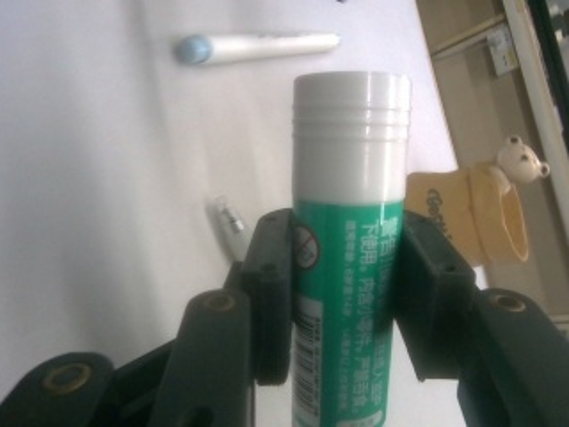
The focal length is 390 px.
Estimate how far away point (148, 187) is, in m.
0.14
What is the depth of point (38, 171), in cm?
11.3
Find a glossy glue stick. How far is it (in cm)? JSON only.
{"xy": [351, 104], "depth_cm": 7.3}
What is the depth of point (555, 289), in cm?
150.0
